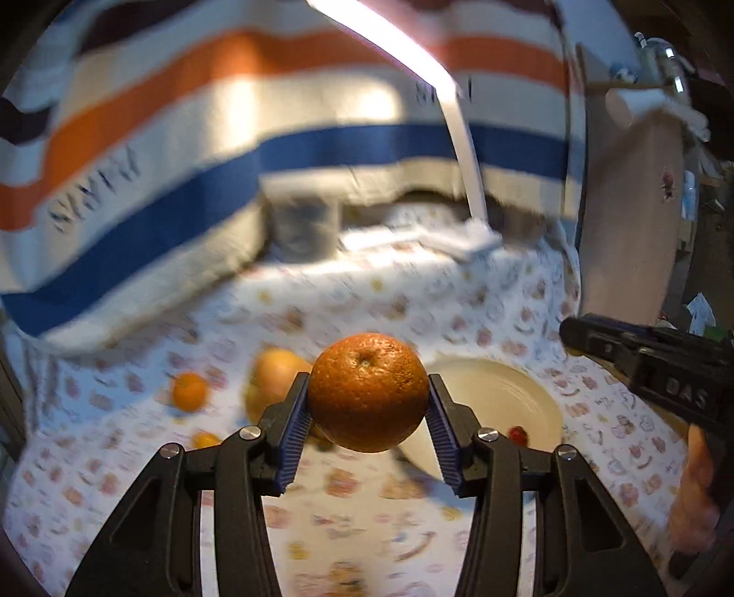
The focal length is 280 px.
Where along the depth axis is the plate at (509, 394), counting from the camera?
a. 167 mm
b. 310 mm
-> b.
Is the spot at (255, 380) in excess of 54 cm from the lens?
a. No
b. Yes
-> a.
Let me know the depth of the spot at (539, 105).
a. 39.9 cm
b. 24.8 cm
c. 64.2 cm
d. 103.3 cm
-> b.
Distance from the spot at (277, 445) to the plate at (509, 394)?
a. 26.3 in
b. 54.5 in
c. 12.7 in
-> c.
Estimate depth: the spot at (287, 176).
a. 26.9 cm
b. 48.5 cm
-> a.
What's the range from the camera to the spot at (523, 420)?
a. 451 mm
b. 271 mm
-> b.
